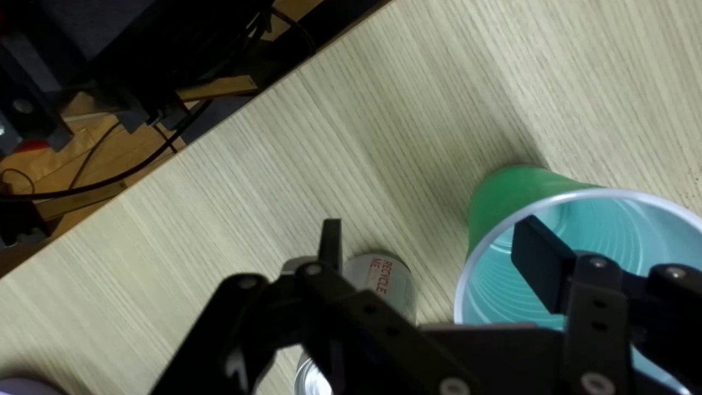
Tell me how far into the scene the silver Diet Coke can at [381, 277] sits, measured from the camera. No need to be exact. Spell it out. -> Two hundred forty-six millimetres
Not the pixel distance, the real one: how far is the point at [384, 185] from the silver Diet Coke can at [381, 277]? No need to be exact. Spell it out. -> Sixty-two millimetres
Depth-wise, the point at [13, 278] or the point at [550, 116]: which comes first? -> The point at [550, 116]
